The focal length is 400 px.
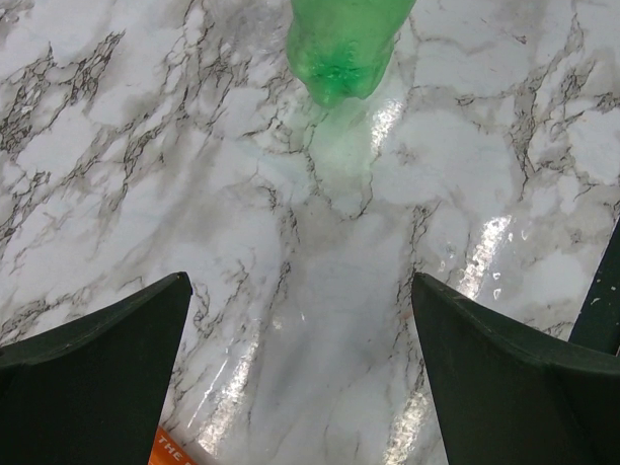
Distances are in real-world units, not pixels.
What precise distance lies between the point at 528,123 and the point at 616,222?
0.09 meters

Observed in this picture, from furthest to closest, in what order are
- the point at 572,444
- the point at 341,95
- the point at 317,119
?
the point at 317,119 → the point at 341,95 → the point at 572,444

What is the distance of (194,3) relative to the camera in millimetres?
310

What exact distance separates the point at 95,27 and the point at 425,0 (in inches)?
10.10

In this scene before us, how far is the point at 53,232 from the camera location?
0.27m

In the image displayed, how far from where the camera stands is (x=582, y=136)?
26.8cm

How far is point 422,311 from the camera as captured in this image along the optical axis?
0.14m

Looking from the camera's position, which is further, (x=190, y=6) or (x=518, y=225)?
(x=190, y=6)

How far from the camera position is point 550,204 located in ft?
0.84

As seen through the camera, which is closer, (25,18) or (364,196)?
(364,196)

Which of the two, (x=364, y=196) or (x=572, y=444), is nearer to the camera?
(x=572, y=444)

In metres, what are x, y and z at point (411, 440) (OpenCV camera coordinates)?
(0.059, 0.119, 0.225)

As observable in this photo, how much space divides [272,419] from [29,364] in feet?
0.61

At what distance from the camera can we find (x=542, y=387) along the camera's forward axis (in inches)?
2.51

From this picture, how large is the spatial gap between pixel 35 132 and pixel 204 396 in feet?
0.73

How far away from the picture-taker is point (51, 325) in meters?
0.25

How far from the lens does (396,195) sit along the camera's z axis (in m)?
0.26

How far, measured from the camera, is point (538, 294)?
0.24 meters

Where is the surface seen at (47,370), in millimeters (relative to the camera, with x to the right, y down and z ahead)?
(-49, 25, 73)

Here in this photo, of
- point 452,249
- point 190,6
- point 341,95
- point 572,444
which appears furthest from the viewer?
point 190,6

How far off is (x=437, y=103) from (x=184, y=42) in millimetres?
194

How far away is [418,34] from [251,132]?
14.5 centimetres

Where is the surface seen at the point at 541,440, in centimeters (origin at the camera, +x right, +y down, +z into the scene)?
(3.9, 3.5, 6.6)
